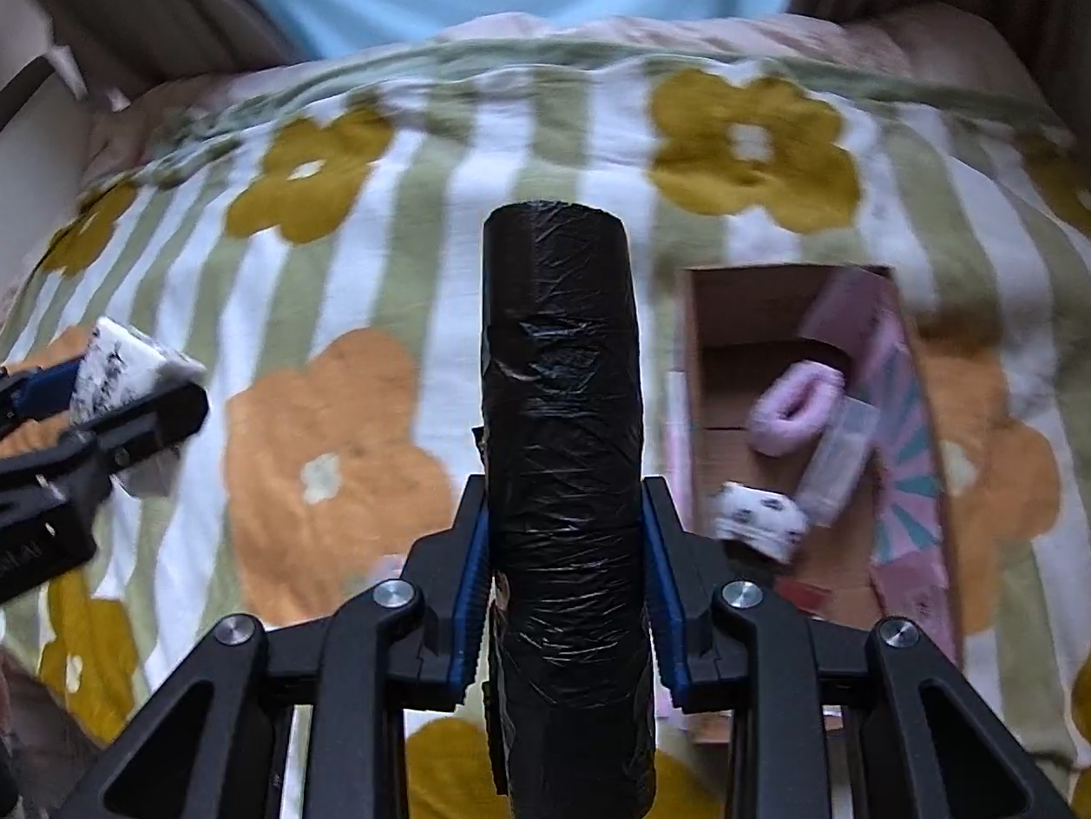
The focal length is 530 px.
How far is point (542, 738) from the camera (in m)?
0.088
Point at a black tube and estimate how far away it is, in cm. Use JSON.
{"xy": [559, 351], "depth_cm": 10.7}
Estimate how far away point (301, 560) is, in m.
0.397
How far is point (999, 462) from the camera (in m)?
0.345
